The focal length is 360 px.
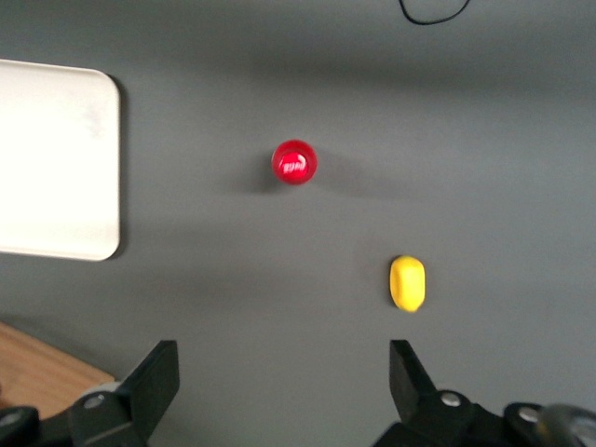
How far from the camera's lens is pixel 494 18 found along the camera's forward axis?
47.4 centimetres

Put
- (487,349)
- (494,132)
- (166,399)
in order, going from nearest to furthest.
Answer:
(166,399) → (494,132) → (487,349)

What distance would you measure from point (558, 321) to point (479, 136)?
0.32m

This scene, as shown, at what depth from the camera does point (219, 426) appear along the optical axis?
23.01 inches

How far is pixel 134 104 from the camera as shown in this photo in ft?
1.60

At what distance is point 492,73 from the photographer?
48.7 cm

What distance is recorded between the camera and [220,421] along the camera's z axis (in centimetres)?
58.2

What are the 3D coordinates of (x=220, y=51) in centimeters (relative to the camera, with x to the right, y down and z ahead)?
(-10.9, -23.1, 47.7)

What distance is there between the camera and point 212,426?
0.58 meters

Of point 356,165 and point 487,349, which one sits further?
point 487,349

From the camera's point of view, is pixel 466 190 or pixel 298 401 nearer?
pixel 466 190

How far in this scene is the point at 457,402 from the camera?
93 millimetres

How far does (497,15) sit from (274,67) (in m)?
0.31

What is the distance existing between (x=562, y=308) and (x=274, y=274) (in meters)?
0.46

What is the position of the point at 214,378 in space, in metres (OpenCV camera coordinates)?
(-0.139, 0.245, 0.567)

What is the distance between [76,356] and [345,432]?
0.45 metres

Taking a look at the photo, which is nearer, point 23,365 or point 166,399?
point 166,399

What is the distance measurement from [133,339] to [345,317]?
0.33 m

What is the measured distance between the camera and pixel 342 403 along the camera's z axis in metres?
0.58

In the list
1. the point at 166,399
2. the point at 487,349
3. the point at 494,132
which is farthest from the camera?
the point at 487,349

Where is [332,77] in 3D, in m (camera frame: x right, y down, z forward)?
(0.042, -0.199, 0.486)

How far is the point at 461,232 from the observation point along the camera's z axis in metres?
0.53

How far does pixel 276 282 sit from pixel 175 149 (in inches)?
9.43
